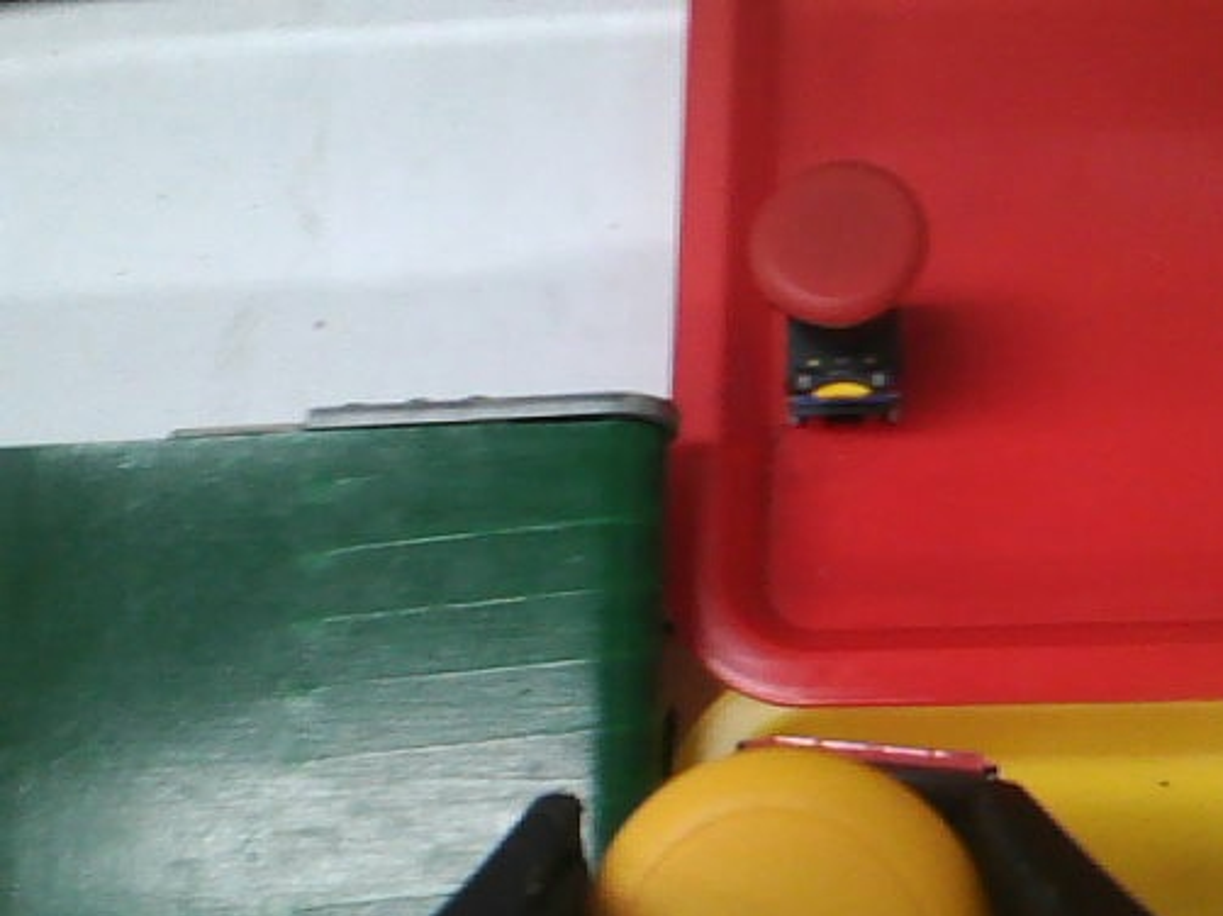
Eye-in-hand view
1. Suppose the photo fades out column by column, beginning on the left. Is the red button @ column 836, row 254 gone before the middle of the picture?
no
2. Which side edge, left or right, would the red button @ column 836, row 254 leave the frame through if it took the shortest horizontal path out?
right
